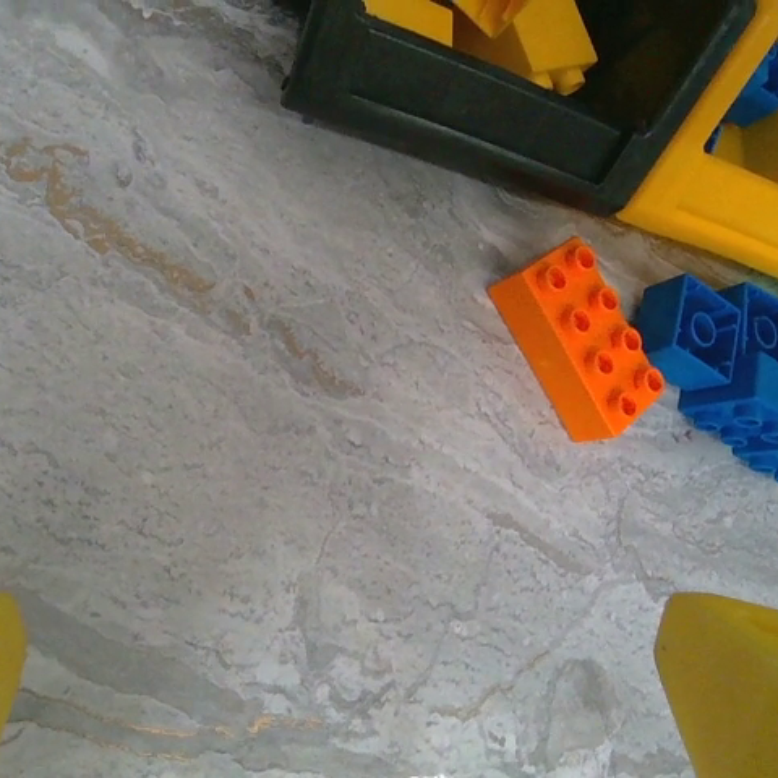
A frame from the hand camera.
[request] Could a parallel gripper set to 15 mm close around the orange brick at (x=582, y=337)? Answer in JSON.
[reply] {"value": false}
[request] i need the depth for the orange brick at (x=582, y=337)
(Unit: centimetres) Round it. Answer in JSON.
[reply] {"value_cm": 21}
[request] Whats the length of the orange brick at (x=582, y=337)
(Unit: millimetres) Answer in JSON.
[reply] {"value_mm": 63}
